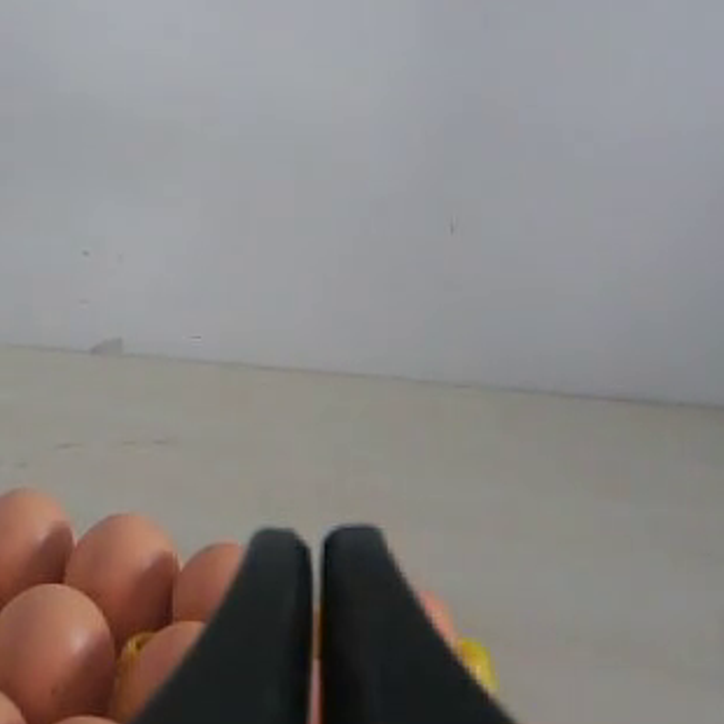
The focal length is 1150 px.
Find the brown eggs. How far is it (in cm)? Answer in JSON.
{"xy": [40, 657], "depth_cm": 36.1}
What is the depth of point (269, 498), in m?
0.588
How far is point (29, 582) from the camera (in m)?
0.422
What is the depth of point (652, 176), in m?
0.658
